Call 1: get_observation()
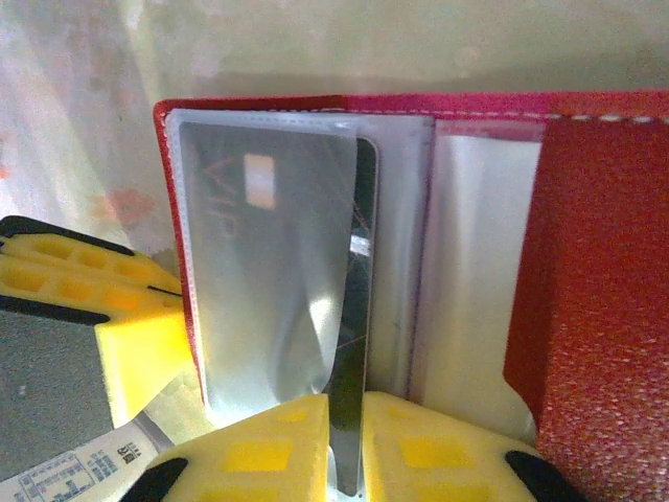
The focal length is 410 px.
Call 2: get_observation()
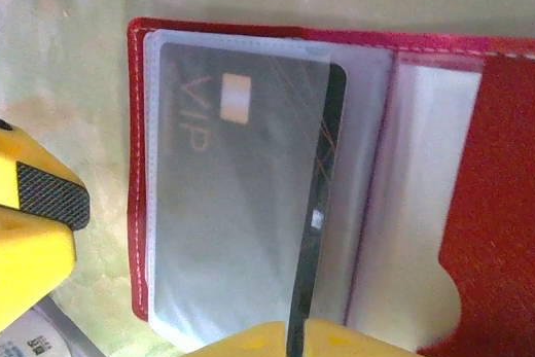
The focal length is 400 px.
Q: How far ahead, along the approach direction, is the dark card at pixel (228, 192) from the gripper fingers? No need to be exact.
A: about 1 in
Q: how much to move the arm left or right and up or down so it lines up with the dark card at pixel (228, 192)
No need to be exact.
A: 1 in left / 1 in up
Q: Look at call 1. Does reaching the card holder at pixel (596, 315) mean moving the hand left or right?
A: right
